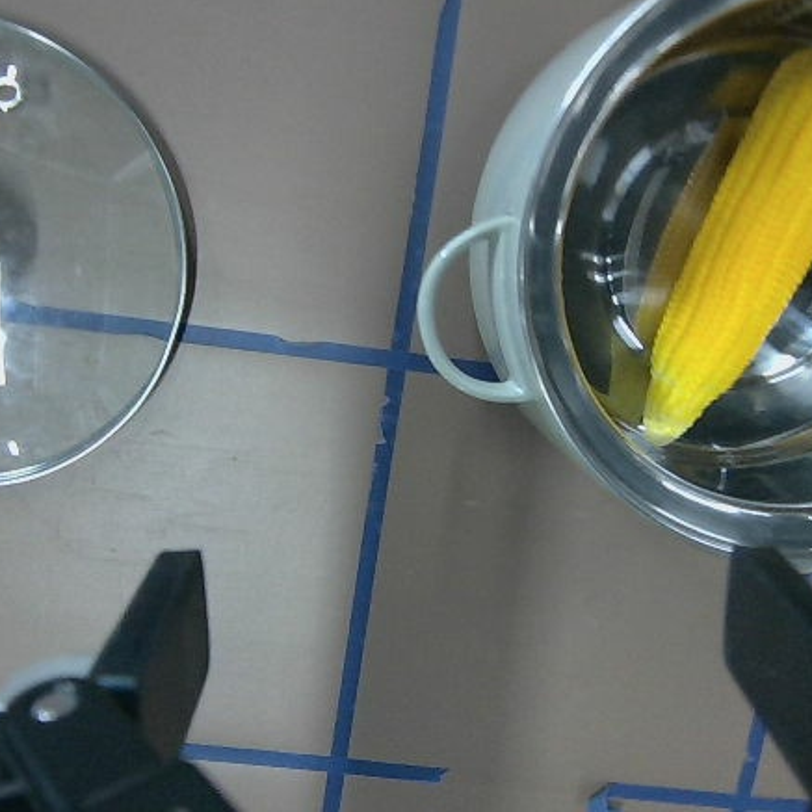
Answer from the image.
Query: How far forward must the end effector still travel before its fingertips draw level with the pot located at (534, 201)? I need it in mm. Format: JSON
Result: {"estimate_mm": 166}
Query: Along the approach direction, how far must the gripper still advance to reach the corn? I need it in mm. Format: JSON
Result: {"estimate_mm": 223}
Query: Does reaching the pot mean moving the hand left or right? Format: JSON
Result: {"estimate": "right"}
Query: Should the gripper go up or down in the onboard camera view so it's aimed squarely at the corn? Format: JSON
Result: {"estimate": "up"}
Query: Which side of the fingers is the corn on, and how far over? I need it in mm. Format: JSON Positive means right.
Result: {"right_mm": 134}
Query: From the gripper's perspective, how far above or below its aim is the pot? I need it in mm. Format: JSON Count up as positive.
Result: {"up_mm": 63}
